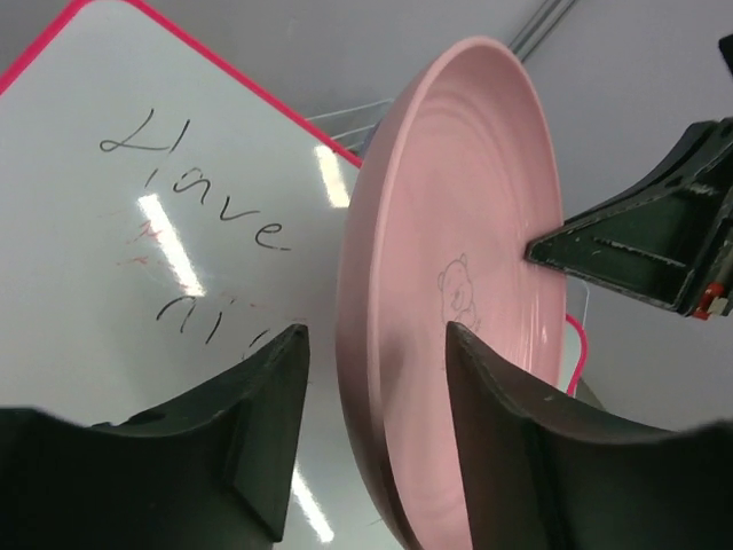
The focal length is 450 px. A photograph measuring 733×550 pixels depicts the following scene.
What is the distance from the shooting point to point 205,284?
0.260 meters

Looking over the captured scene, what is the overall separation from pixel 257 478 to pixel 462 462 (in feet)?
0.177

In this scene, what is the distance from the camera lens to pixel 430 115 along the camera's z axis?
16.6 centimetres

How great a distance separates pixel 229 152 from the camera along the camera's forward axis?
0.888 ft

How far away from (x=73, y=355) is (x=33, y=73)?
6.00 inches

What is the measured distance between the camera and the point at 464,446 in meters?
0.112

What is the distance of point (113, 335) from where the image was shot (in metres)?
0.241

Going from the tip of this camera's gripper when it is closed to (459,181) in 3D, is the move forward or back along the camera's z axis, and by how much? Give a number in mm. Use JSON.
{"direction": "forward", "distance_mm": 51}

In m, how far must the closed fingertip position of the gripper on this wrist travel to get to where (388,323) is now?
0.008

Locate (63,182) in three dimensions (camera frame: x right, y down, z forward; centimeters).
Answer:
(-16.6, -5.0, 23.8)

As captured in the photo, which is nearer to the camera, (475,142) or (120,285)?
(475,142)

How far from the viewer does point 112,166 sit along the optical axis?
24.7 centimetres

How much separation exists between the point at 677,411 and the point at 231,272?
73.9cm

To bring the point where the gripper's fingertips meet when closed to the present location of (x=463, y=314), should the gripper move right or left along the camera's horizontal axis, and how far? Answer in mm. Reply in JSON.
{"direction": "right", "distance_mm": 41}

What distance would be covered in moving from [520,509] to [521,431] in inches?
0.51

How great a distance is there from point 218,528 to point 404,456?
0.095 meters

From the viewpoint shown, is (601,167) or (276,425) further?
(601,167)

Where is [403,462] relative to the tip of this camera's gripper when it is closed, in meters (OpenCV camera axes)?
(0.010, 0.046, 0.006)

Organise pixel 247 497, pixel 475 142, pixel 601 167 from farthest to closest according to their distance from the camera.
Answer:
pixel 601 167 > pixel 475 142 > pixel 247 497

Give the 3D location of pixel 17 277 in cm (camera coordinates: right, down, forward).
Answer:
(-18.2, 0.1, 22.7)

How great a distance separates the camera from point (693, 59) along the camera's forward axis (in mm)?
611

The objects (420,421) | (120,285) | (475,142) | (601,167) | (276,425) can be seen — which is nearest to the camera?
(276,425)

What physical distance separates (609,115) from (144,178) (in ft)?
2.262

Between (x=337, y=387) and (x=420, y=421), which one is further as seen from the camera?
(x=337, y=387)

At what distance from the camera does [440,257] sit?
19.0 centimetres

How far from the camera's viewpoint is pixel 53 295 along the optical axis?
0.232m

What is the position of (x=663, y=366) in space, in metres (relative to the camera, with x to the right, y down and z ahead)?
(0.457, 0.142, 0.695)
